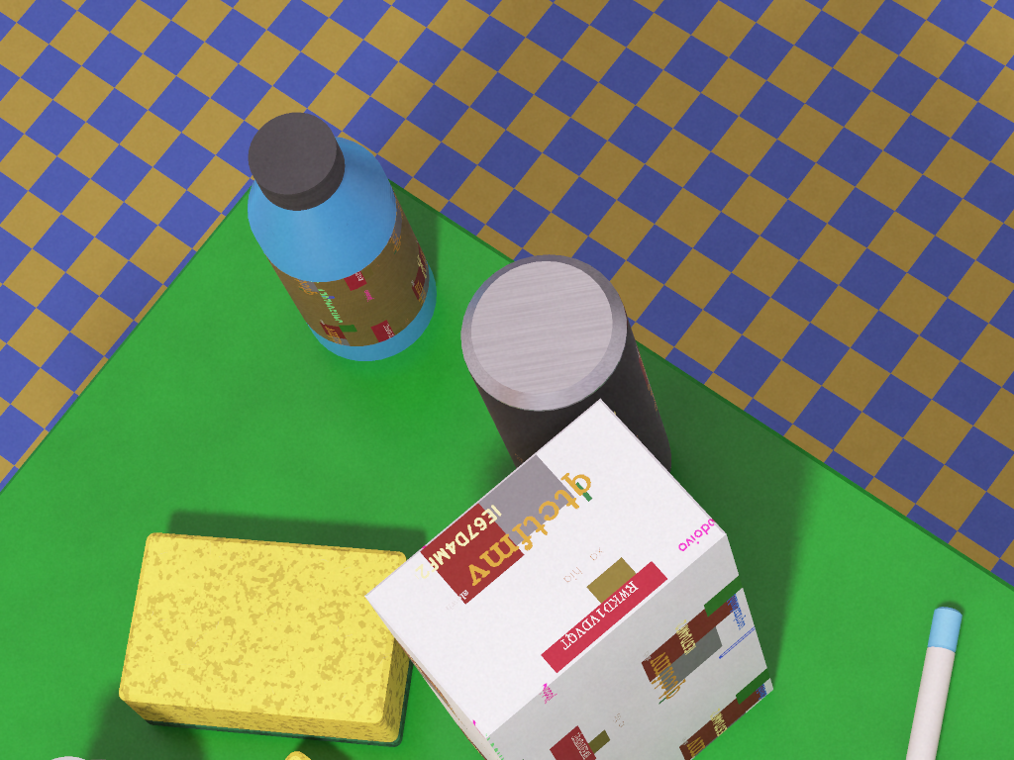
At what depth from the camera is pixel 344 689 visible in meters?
0.98

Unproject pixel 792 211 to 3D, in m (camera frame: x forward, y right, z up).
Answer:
(2.060, 0.203, 0.120)

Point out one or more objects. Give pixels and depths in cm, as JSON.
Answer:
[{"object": "box", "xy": [581, 610], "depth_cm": 83.2}, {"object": "sponge", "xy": [265, 641], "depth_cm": 99.1}]

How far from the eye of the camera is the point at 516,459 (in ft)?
3.19

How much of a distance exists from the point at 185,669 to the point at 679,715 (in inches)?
6.87

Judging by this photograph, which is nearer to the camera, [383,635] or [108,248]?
[383,635]

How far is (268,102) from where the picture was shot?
216.2 centimetres

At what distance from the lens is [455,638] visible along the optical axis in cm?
83.5

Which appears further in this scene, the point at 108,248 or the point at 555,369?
the point at 108,248

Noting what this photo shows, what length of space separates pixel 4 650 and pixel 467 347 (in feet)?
0.79

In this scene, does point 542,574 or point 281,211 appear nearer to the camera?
point 542,574

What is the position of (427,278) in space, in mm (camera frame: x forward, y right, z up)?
(1050, -29, 37)

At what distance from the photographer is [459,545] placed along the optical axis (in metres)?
0.84

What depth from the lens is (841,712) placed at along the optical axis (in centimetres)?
98.6

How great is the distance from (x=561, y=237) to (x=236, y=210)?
1.00 m

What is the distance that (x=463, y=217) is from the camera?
2.10 metres

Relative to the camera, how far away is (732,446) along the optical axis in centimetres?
102.7
